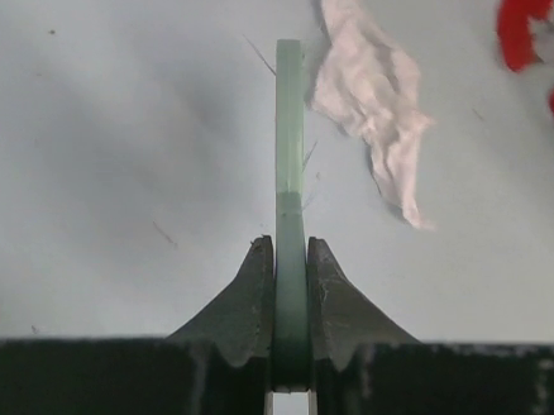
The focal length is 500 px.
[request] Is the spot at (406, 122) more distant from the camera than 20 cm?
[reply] Yes
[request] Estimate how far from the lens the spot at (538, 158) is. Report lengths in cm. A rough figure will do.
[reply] 33 cm
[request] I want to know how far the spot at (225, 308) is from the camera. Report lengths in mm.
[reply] 95 mm
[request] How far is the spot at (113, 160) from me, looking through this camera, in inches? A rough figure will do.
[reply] 14 in
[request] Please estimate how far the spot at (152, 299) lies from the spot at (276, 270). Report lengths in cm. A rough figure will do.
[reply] 29 cm
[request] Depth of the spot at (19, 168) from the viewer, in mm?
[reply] 371 mm
